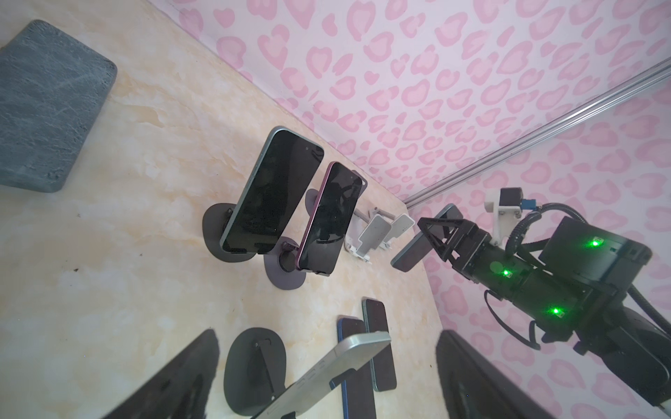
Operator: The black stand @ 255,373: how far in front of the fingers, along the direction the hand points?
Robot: Roughly 10.4 centimetres.
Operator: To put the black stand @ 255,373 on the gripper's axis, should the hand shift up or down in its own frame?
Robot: In the end effector's frame, pointing straight at the black stand @ 255,373 requires the gripper to move down.
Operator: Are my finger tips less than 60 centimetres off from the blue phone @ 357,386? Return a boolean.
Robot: true
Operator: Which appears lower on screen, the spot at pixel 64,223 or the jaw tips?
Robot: In the photo, the jaw tips appear lower than the spot at pixel 64,223.
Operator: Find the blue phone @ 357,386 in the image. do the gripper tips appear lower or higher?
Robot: In the image, the gripper tips appear higher than the blue phone @ 357,386.
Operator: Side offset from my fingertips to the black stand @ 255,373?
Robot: 8.1 centimetres left to line up with the black stand @ 255,373.
